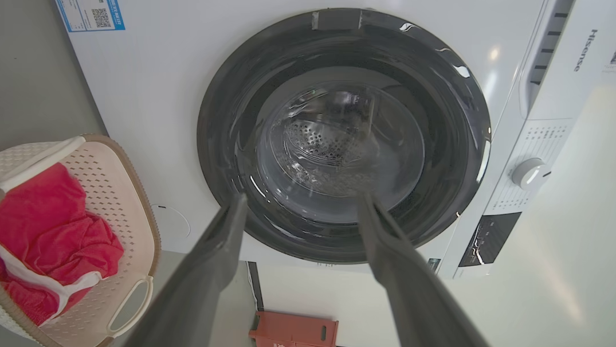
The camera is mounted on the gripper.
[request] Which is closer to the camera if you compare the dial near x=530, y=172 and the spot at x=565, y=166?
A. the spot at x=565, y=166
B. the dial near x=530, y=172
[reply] B.
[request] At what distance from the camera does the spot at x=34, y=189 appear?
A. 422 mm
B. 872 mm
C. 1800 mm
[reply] A.
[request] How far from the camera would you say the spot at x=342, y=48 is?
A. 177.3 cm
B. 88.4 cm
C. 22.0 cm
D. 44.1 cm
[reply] D.
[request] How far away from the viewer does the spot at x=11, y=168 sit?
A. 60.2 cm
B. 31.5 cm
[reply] B.
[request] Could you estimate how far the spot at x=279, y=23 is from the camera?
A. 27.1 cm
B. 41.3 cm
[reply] B.
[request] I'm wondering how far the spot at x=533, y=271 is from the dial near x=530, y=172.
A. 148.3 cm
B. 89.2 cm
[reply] B.
